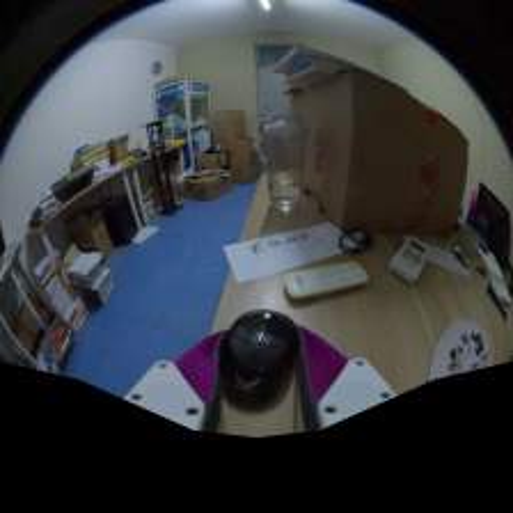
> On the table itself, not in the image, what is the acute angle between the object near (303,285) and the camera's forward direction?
82 degrees
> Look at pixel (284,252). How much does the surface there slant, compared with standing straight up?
89 degrees
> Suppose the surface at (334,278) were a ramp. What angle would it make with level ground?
3 degrees
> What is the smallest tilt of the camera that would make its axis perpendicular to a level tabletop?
52 degrees
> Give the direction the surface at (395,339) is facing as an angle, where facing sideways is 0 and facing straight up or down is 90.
90 degrees
